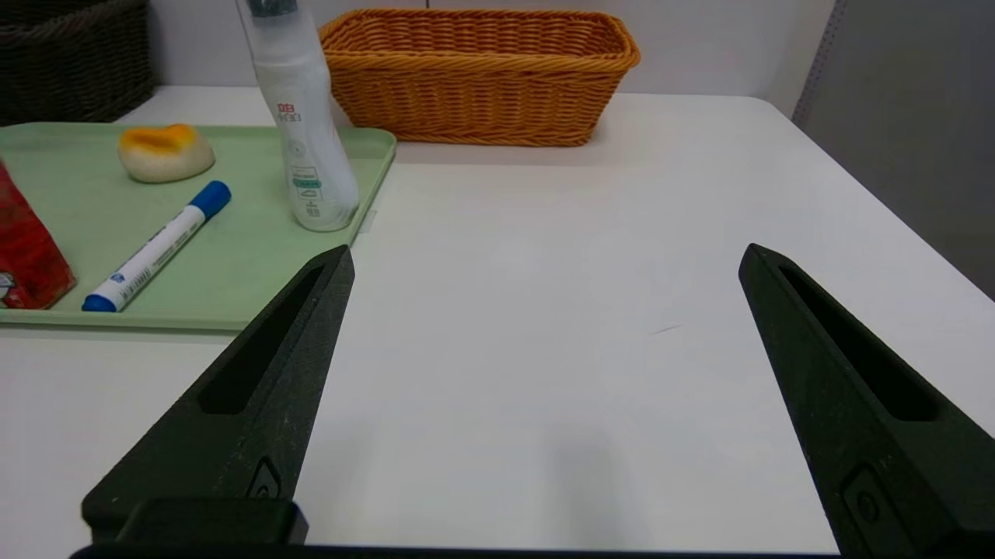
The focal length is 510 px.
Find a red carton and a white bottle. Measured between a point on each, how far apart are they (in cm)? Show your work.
Red carton: at (36, 274), depth ≈ 27.6 cm
White bottle: at (288, 57), depth ≈ 27.5 cm
Difference across the image ≈ 18.4 cm
Depth difference = 27.6 − 27.5 = 0.1 cm
Straight-line distance = √(difference across the image² + depth difference²) = √(18.4² + 0.1²) = 18.4 cm
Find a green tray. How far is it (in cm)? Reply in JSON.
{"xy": [102, 210], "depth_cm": 37.3}
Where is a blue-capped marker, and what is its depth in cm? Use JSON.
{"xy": [115, 292], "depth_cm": 28.0}
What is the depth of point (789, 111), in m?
0.612
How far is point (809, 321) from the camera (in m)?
0.090
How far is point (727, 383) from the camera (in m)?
0.249
